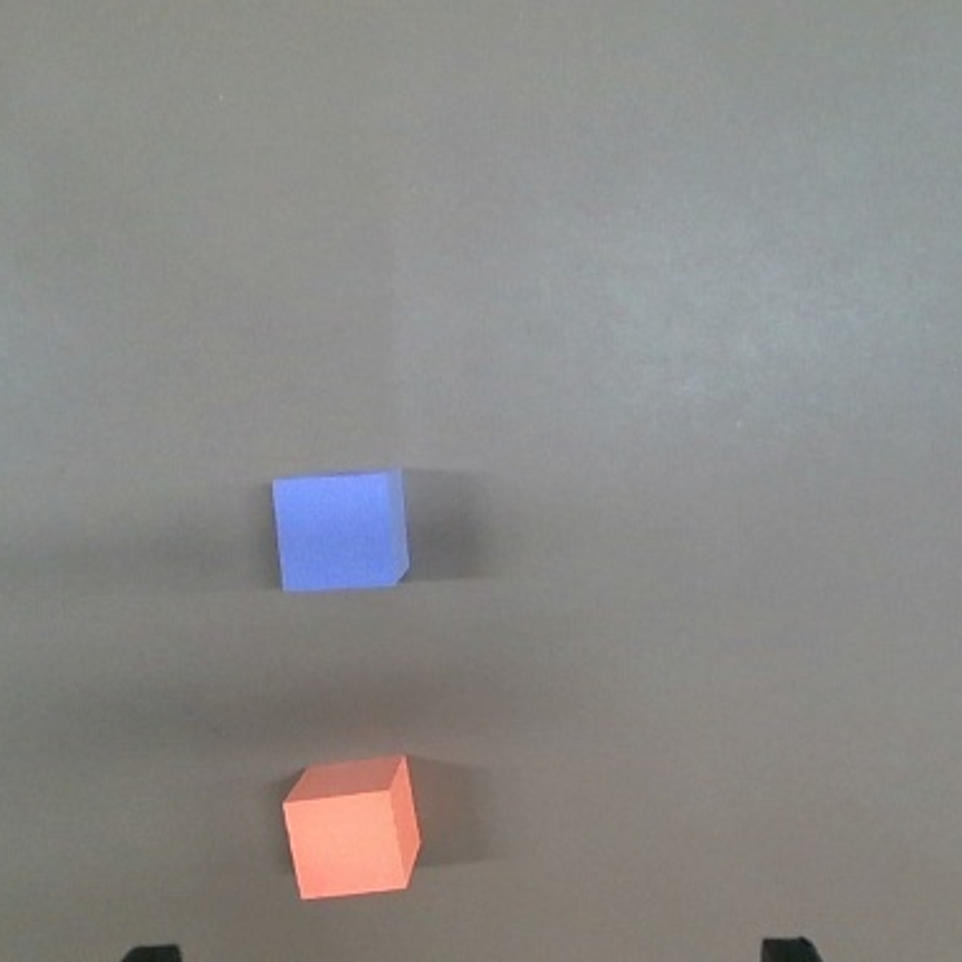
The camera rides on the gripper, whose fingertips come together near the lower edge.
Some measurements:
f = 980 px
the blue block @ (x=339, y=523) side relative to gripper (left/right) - Left.
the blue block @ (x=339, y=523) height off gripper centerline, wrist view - Up 6.0 cm.
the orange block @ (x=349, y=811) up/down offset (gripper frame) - Down 10.2 cm.
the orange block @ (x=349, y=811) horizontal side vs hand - Left.
